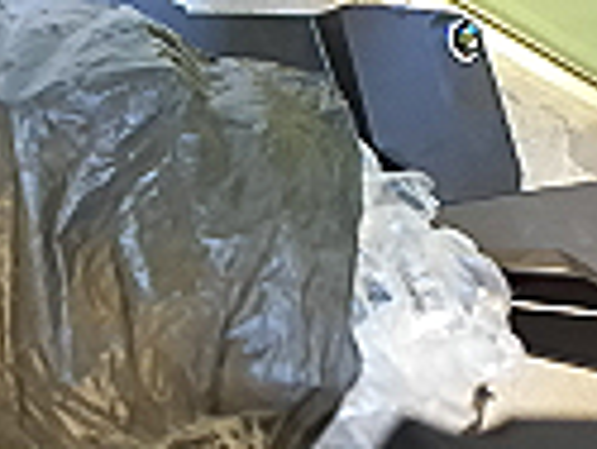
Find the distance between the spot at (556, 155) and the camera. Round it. Approx. 106 cm.
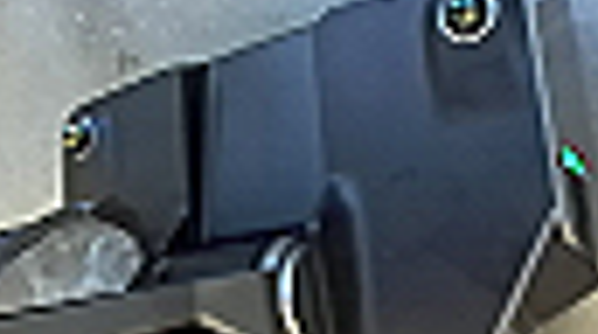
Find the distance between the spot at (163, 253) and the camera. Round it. Approx. 72 cm.
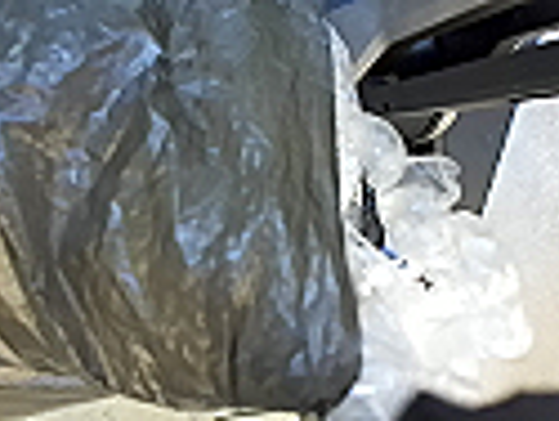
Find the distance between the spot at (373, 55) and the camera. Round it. Approx. 25 cm.
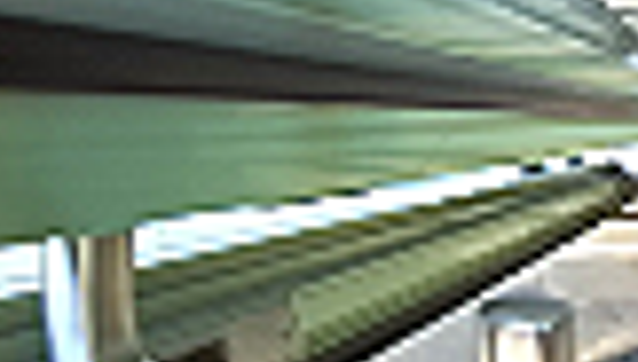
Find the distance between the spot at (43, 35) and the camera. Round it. Approx. 15 cm.
